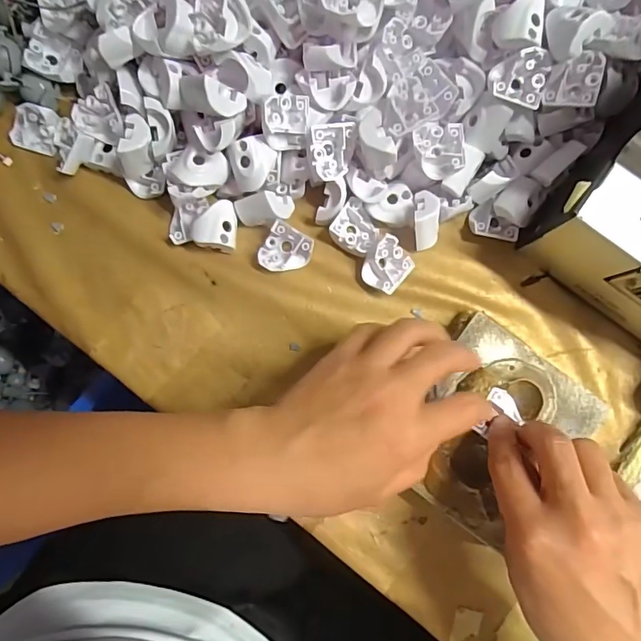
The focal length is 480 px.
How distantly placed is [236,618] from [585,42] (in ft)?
1.423

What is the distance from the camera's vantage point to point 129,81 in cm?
30.4

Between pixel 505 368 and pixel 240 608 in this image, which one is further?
pixel 240 608

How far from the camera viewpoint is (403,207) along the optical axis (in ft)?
1.069

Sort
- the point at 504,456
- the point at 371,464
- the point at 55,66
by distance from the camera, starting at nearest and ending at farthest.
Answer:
1. the point at 371,464
2. the point at 504,456
3. the point at 55,66

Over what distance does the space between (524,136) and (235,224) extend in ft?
0.657

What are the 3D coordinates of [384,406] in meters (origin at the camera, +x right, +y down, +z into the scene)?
(0.030, 0.040, 0.223)

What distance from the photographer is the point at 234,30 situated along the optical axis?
274 millimetres

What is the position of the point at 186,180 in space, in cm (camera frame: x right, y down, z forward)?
(-8.5, -8.9, 30.2)

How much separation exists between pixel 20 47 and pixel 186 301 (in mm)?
202

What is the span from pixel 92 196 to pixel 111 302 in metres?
0.080

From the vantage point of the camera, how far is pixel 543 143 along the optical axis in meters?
0.322

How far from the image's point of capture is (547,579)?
0.711ft

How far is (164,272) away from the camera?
32.8 cm

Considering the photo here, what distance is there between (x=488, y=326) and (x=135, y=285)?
9.36 inches

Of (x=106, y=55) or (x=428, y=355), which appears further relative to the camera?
(x=106, y=55)

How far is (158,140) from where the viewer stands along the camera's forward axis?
308 millimetres

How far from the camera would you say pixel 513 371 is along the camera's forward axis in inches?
11.82

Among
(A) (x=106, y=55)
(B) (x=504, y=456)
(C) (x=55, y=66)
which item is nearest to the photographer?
(B) (x=504, y=456)

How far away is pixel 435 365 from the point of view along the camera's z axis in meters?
0.238

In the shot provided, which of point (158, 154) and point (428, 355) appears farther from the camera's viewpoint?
point (158, 154)

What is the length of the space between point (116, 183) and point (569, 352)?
1.104ft

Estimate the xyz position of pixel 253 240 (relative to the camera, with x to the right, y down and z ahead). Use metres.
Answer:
(-0.046, -0.055, 0.329)
